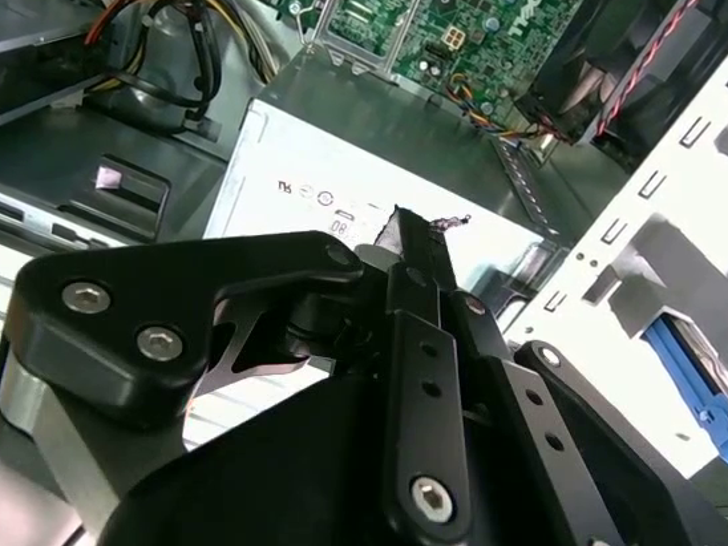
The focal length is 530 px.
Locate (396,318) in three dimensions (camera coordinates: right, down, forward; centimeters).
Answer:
(0.6, 0.8, 9.6)

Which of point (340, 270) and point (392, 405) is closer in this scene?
point (392, 405)

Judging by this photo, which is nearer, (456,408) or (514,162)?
(456,408)

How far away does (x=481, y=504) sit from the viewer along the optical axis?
0.241 ft

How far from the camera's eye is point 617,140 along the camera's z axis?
200 mm

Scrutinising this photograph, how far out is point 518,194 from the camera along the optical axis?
0.258 m

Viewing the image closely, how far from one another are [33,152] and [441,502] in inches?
11.84

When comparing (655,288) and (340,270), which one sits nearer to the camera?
(340,270)

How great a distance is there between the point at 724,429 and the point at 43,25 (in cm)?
42.6

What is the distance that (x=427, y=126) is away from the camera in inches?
11.33

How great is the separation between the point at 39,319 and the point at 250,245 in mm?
41

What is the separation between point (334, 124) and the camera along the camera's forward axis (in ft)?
0.706

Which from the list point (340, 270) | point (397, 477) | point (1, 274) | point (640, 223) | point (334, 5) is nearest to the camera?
point (397, 477)

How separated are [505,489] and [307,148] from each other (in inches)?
6.24

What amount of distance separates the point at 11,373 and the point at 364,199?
0.158 meters

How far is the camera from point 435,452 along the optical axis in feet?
0.224

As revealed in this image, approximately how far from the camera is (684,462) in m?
0.519

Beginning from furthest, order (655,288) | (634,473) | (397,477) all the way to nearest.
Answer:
(655,288), (634,473), (397,477)

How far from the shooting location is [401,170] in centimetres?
21.0

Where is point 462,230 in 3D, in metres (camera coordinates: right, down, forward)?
(0.042, -0.018, 0.222)

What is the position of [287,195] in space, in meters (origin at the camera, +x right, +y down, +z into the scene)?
(-0.031, -0.032, 0.217)

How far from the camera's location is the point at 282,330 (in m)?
0.112

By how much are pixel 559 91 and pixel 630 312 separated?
0.730 feet
